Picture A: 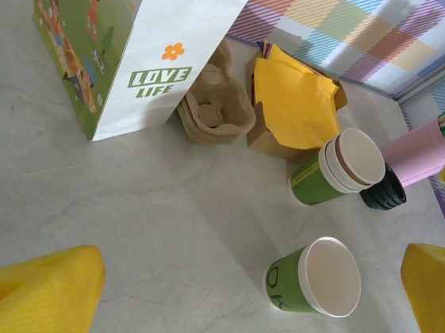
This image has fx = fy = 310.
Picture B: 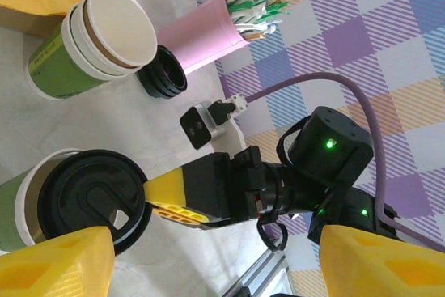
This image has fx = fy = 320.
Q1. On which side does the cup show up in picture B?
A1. left

